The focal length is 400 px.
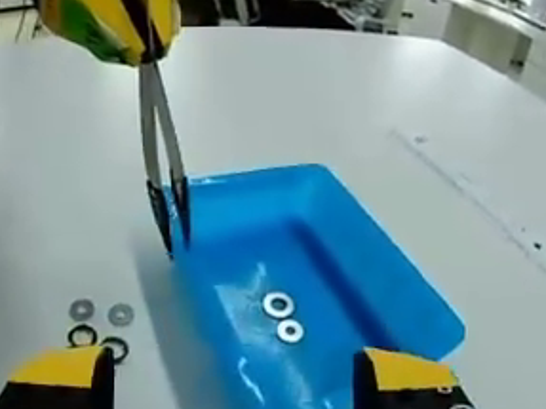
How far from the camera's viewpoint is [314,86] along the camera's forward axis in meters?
0.567

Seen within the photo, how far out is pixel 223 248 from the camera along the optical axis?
0.286 m

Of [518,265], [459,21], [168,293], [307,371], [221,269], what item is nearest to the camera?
[307,371]

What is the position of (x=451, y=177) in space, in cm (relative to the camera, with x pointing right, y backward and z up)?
(20.2, -42.1, 2.7)

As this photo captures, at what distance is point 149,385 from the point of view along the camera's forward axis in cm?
19.6

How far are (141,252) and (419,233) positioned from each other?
0.231 meters

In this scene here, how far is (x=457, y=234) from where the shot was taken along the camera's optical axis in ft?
1.125

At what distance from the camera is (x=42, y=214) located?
0.919 ft

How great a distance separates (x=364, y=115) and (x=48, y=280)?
42.2 centimetres

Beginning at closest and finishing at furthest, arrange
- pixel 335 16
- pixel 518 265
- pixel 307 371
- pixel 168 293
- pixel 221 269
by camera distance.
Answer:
1. pixel 307 371
2. pixel 168 293
3. pixel 221 269
4. pixel 518 265
5. pixel 335 16

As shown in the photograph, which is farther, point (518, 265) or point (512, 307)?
point (518, 265)

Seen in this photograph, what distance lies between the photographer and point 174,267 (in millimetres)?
266

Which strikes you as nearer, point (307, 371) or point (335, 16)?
point (307, 371)

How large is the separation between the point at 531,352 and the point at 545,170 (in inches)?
13.87

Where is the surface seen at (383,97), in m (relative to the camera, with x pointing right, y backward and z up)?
(0.168, -0.573, 0.157)

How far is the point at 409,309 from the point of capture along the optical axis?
22.5 centimetres

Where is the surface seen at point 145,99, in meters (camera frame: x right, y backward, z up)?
(-0.044, -0.131, 0.036)

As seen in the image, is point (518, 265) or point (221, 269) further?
point (518, 265)

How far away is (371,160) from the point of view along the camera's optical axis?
0.421 metres

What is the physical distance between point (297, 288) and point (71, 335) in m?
0.148

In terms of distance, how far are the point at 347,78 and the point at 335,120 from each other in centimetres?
16.7

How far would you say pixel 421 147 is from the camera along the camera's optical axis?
1.523 feet
